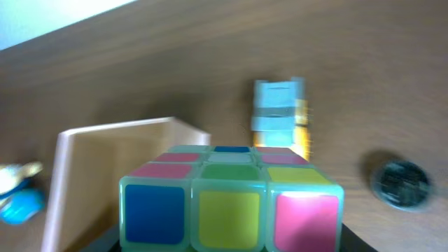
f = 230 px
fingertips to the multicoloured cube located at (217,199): 4.3 centimeters
